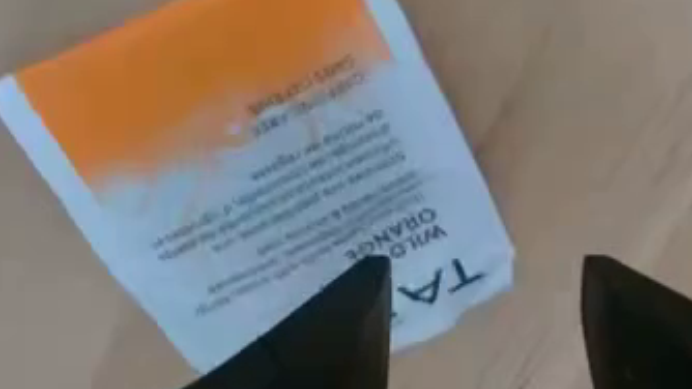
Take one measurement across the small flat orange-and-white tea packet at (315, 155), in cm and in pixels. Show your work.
Actual span ≈ 6.9 cm
Edge pixels: (106, 265), (441, 90)
Span in the image = sqrt((441 - 106)^2 + (265 - 90)^2) = 378 px
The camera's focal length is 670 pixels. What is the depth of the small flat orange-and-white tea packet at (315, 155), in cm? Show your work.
Depth = focal length * actual span / span in the image = 670 * 6.9 / 378 = 12.2 cm
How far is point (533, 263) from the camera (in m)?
0.138
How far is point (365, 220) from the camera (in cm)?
12.6
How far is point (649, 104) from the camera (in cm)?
12.9
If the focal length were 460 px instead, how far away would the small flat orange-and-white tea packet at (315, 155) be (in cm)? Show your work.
Depth = focal length * actual span / span in the image = 460 * 6.9 / 378 = 8.4 cm
